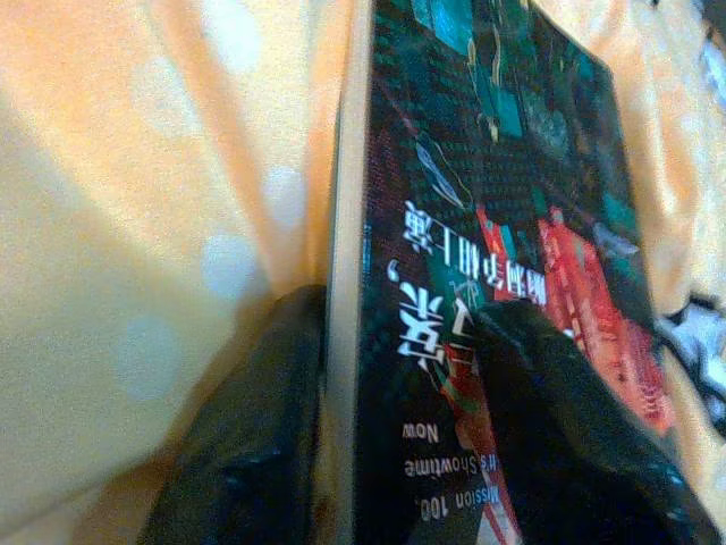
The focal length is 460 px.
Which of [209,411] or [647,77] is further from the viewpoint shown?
[647,77]

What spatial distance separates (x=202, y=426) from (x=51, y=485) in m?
0.022

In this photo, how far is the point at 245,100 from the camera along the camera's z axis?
0.308ft

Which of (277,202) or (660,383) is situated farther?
(660,383)

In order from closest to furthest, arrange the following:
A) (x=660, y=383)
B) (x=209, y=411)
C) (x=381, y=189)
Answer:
(x=209, y=411) → (x=381, y=189) → (x=660, y=383)

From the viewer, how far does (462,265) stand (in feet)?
0.346

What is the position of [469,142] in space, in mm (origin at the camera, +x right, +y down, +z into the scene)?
(27, -34, 121)

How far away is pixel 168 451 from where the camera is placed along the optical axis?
0.075 meters

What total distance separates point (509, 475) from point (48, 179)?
9.6cm

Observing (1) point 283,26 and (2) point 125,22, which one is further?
(1) point 283,26

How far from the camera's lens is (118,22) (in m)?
0.077

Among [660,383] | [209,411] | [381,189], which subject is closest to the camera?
[209,411]

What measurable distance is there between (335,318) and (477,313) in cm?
3.6

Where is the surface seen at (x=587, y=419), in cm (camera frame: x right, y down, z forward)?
(3.0, 2.0, 6.3)

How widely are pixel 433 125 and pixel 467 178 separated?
0.016 meters

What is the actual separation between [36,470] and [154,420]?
0.053ft

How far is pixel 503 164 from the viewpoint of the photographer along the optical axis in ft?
0.428

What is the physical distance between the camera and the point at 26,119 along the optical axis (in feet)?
0.224

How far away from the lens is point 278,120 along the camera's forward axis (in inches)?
3.88

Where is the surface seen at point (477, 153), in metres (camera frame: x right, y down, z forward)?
(0.029, -0.032, 0.123)

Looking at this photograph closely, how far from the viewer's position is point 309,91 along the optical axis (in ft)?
0.342

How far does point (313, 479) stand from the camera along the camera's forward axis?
7.6cm

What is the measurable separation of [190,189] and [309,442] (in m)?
0.049
